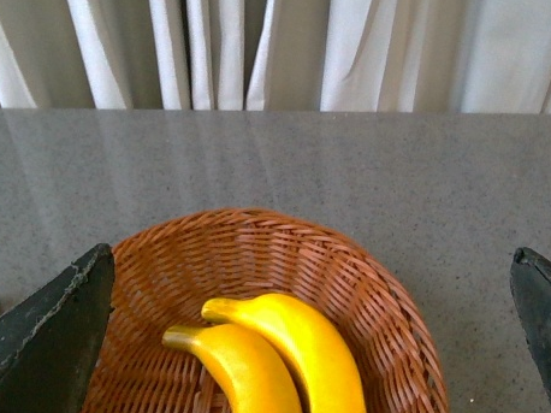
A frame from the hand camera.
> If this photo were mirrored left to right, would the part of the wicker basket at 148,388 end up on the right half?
Yes.
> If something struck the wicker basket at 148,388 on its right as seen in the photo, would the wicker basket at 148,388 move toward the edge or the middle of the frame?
The edge.
